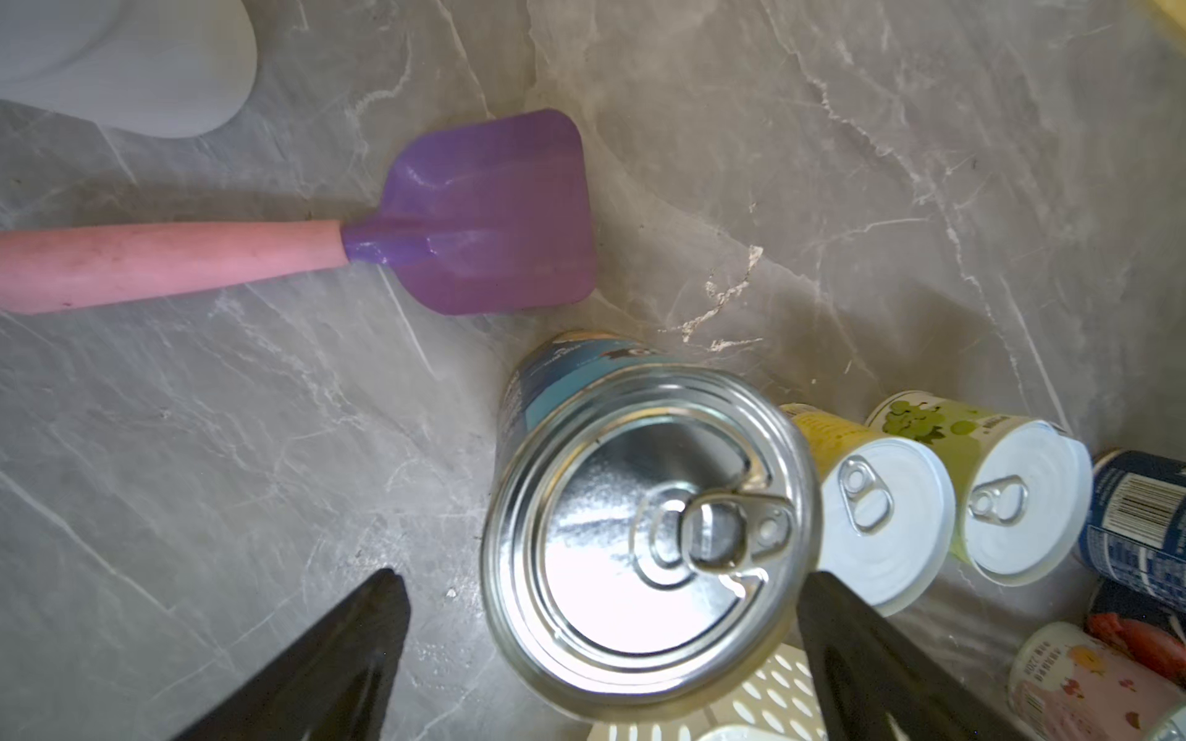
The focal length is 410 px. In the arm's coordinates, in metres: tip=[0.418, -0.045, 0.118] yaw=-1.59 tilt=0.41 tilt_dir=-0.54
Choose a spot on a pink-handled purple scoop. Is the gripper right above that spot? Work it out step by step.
Pink-handled purple scoop: pixel (479, 227)
Where the gripper would land: (592, 579)
Offset right in the picture ≈ -0.029 m
Offset up in the picture ≈ 0.093 m
Picture right, in the arm's axes = (cos(yaw), sin(yaw)) = (cos(-1.59), sin(-1.59)) = (-0.019, -1.000)
Picture up, in the arm's axes = (-sin(yaw), cos(yaw)) = (1.000, -0.019)
Move = offset right × picture right + offset up × picture up = -0.029 × (-0.019, -1.000) + 0.093 × (1.000, -0.019) = (0.094, 0.027) m
Target = tip + move = (0.418, -0.045) + (0.094, 0.027) = (0.512, -0.018) m
Length of the move = √(0.094² + 0.027²) = 0.098 m
Lined up (within 0.02 m)? 0.098 ≥ 0.02, so no
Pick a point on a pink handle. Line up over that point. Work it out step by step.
Pink handle: pixel (130, 273)
Where the gripper would land: (592, 579)
Offset right in the picture ≈ -0.142 m
Offset up in the picture ≈ 0.073 m
Picture right, in the arm's axes = (cos(yaw), sin(yaw)) = (cos(-1.59), sin(-1.59)) = (-0.019, -1.000)
Picture up, in the arm's axes = (-sin(yaw), cos(yaw)) = (1.000, -0.019)
Move = offset right × picture right + offset up × picture up = -0.142 × (-0.019, -1.000) + 0.073 × (1.000, -0.019) = (0.076, 0.141) m
Target = tip + move = (0.418, -0.045) + (0.076, 0.141) = (0.494, 0.096) m
Length of the move = √(0.076² + 0.141²) = 0.160 m
Lined up to begin with (within 0.02 m)? 0.160 ≥ 0.02, so no
